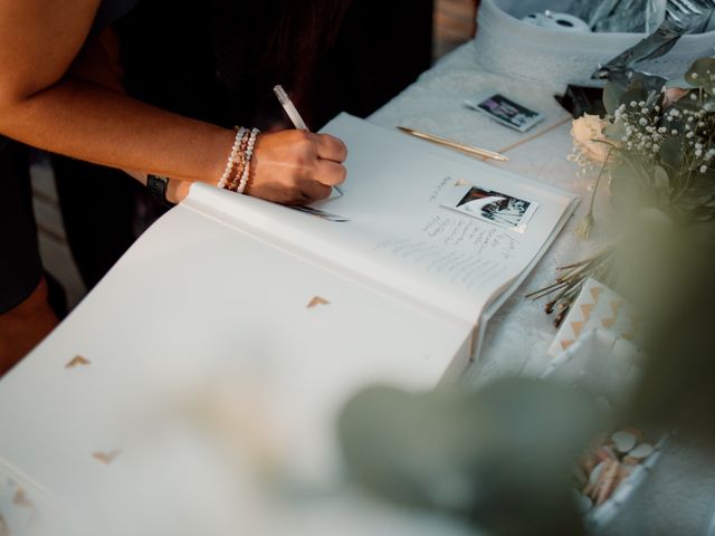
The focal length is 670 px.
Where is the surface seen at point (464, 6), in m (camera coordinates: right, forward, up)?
(0.51, 3.19, 1.25)

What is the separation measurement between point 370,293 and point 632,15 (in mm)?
813

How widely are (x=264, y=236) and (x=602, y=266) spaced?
38cm

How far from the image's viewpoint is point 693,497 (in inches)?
23.8

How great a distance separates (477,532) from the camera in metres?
0.23

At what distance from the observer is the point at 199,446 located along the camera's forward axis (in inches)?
21.4

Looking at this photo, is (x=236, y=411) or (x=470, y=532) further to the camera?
(x=236, y=411)

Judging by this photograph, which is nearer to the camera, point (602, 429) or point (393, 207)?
point (602, 429)

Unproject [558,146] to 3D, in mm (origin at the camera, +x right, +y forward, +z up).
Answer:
(315, 1048, 190)

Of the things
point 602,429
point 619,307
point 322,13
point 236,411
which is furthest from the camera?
point 322,13

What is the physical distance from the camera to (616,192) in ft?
2.51

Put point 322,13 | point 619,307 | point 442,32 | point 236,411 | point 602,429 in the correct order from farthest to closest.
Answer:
1. point 442,32
2. point 322,13
3. point 619,307
4. point 236,411
5. point 602,429

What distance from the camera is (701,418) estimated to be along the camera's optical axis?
222mm

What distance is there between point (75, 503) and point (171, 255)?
0.28 m

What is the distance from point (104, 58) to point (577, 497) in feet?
3.69

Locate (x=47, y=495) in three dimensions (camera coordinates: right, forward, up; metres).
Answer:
(-0.25, 0.54, -0.18)

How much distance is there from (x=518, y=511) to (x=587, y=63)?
1010mm

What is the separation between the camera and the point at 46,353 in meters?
0.64

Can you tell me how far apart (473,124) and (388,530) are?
83 centimetres

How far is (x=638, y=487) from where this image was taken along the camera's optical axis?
534mm

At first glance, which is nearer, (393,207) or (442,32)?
(393,207)

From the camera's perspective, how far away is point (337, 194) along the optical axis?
34.9 inches

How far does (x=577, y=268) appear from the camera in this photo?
0.80m
